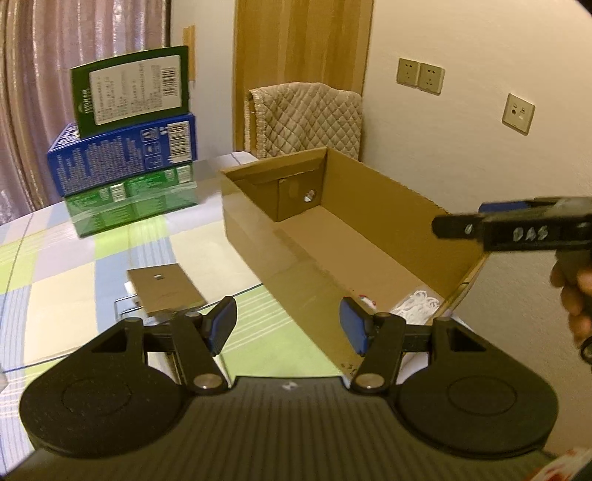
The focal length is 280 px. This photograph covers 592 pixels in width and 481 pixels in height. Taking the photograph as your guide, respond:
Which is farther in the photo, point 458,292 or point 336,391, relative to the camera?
point 458,292

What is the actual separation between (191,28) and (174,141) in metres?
0.663

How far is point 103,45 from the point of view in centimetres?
84.9

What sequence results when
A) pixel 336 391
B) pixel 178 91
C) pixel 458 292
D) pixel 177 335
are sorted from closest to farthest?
pixel 336 391 < pixel 177 335 < pixel 458 292 < pixel 178 91

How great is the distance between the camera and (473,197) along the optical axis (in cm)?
70.1

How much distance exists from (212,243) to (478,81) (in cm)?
79.8

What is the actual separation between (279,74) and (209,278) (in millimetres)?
600

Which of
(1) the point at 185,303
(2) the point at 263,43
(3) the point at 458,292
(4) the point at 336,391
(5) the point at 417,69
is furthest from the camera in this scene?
(5) the point at 417,69

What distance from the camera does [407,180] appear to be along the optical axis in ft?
2.917

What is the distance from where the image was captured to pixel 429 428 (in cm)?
4.1

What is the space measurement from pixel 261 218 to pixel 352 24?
2.675 ft

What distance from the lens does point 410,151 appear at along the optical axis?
0.837 meters

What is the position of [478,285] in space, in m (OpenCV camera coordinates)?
(0.623, 0.167, 0.745)

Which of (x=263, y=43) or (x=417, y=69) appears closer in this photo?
(x=263, y=43)

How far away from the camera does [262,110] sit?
66.0cm

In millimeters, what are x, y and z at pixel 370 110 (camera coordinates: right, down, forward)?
(295, -452, 907)

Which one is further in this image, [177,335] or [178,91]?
[178,91]

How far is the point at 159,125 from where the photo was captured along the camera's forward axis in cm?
40.6

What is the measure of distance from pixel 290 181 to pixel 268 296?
20.3cm

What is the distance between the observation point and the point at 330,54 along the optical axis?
73.5cm

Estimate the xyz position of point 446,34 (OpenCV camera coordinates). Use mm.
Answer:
(460, -589, 552)

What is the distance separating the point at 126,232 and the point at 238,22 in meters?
0.563

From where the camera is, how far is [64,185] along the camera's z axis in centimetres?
35.8
